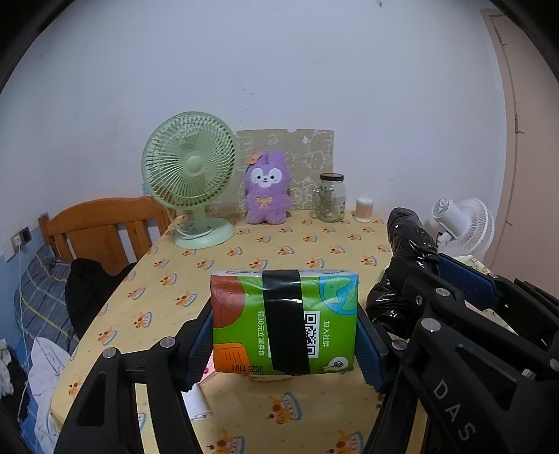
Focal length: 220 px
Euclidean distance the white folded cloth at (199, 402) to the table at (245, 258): 323 mm
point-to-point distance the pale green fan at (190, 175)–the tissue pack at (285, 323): 392 mm
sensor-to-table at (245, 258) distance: 463 mm
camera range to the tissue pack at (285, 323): 94 mm
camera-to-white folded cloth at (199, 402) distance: 171 mm
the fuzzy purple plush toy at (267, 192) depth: 599 mm
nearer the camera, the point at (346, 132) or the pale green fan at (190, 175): the pale green fan at (190, 175)
